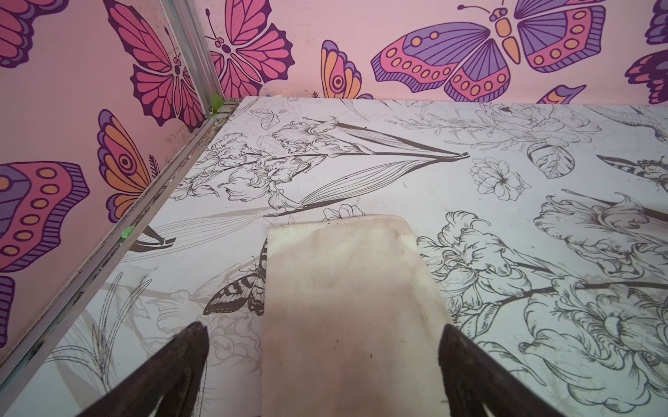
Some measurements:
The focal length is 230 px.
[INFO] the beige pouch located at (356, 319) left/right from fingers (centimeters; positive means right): 2
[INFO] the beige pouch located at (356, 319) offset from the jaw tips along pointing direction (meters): 0.05
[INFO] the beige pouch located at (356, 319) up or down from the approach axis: down
